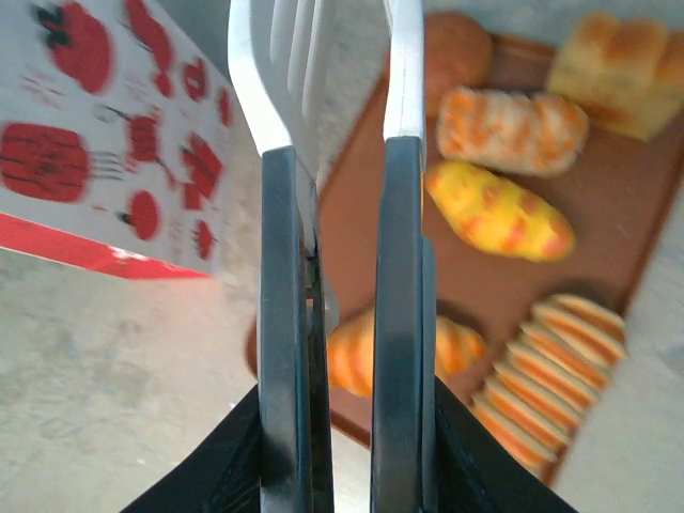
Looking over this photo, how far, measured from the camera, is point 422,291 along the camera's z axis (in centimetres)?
7.7

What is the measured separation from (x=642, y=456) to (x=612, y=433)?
2.3cm

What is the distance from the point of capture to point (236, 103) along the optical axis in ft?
1.51

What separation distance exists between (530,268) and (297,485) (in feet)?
1.04

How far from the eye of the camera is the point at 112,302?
1.449 ft

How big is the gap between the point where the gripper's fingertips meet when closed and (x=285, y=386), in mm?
26

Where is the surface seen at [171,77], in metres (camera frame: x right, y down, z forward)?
(-0.146, -0.151, 0.356)

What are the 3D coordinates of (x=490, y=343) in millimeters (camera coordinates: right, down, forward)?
(119, 72, 336)

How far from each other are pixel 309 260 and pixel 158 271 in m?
0.38

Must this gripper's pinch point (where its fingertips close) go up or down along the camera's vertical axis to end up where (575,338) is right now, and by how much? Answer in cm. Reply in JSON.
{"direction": "down", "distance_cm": 2.5}

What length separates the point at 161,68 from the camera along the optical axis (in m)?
0.34

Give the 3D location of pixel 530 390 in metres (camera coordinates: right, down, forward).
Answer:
(0.128, 0.093, 0.283)

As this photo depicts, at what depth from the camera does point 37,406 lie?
1.433ft

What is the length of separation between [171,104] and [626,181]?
1.256 ft

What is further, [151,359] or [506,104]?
[151,359]

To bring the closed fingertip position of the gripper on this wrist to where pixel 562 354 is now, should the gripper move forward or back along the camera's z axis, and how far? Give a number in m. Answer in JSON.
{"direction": "forward", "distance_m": 0.187}

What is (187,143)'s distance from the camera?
37.5 centimetres

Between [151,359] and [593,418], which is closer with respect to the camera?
[593,418]

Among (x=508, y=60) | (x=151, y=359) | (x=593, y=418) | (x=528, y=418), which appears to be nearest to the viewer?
(x=528, y=418)

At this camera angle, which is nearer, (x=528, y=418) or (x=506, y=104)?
(x=528, y=418)

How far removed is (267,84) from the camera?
0.09 metres

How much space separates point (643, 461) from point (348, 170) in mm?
326

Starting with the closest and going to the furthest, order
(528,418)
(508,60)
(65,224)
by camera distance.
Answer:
(65,224), (528,418), (508,60)

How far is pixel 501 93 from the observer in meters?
0.34

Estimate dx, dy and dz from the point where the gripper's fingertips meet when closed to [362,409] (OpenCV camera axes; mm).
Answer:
(16, 98, 254)

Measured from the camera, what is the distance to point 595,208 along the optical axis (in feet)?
1.11

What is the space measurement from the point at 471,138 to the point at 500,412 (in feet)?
0.68
